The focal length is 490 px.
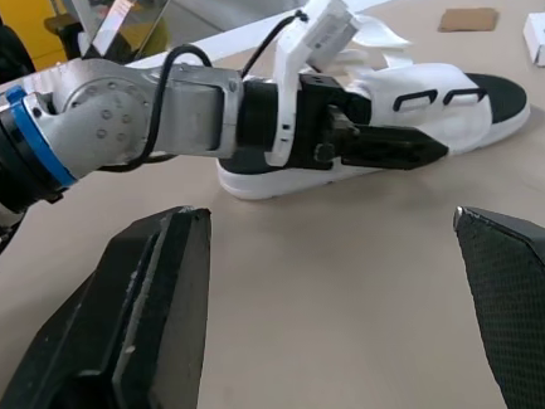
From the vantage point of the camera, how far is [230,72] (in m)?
0.30

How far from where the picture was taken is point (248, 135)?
1.003ft

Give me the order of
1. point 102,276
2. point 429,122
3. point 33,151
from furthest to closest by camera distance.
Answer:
point 429,122, point 33,151, point 102,276

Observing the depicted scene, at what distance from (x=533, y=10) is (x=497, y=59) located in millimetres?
161

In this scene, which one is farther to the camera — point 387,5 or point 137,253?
point 387,5

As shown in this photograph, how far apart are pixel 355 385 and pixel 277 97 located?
0.553 ft

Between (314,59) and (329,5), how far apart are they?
0.03 m

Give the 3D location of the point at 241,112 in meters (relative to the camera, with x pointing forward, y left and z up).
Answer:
(0.300, 0.020, 0.057)

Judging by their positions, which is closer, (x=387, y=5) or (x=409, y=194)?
(x=409, y=194)

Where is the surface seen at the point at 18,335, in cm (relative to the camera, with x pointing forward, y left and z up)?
(30.9, 15.8, -8.1)

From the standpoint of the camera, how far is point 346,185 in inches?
14.04

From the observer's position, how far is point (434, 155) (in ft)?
1.03

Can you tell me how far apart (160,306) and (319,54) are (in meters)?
0.26

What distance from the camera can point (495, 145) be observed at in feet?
1.19

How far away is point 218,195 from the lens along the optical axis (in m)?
0.38

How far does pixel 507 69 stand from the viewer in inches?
18.35

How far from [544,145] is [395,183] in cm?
11.7

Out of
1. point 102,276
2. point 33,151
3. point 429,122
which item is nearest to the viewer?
point 102,276

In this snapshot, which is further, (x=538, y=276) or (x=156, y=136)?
(x=156, y=136)

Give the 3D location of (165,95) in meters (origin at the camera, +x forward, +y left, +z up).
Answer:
(0.286, 0.063, 0.065)

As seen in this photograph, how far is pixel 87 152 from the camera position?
0.900ft

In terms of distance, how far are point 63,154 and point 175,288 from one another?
228mm

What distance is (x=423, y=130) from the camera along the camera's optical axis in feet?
1.15
